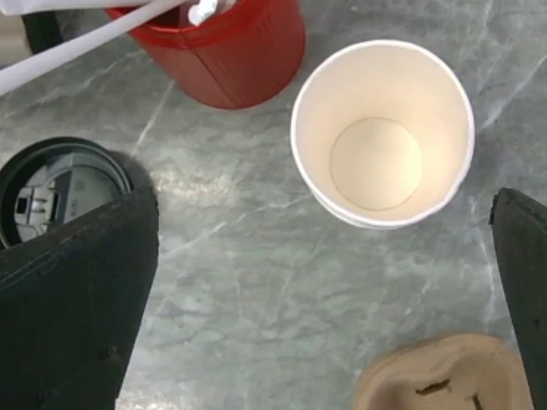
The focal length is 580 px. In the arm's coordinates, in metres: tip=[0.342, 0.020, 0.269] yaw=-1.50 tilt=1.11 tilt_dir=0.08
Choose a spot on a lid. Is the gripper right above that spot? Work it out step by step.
Lid: pixel (59, 178)
Spot straight below the gripper: (351, 239)
Error right in the image ≈ -0.200 m
Error up in the image ≈ 0.039 m
Image right, in the arm's axes = (cos(yaw), sin(yaw)) = (cos(-1.50), sin(-1.50)) = (0.071, -0.997)
Image up, in the arm's axes = (-sin(yaw), cos(yaw)) = (0.997, 0.071)
Move = error right × image right + error up × image up = -0.200 × (0.071, -0.997) + 0.039 × (0.997, 0.071) = (0.025, 0.202) m
Target = tip + move = (0.342, 0.020) + (0.025, 0.202) = (0.367, 0.222) m
Length of the move = √(0.025² + 0.202²) = 0.204 m
Lined up (within 0.02 m)? 0.204 ≥ 0.02, so no
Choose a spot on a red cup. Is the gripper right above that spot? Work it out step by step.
Red cup: pixel (236, 60)
Spot straight below the gripper: (351, 239)
Error right in the image ≈ -0.063 m
Error up in the image ≈ 0.095 m
Image right, in the arm's axes = (cos(yaw), sin(yaw)) = (cos(-1.50), sin(-1.50)) = (0.071, -0.997)
Image up, in the arm's axes = (-sin(yaw), cos(yaw)) = (0.997, 0.071)
Move = error right × image right + error up × image up = -0.063 × (0.071, -0.997) + 0.095 × (0.997, 0.071) = (0.090, 0.070) m
Target = tip + move = (0.342, 0.020) + (0.090, 0.070) = (0.432, 0.090) m
Length of the move = √(0.090² + 0.070²) = 0.114 m
Lined up (within 0.02 m)? 0.114 ≥ 0.02, so no
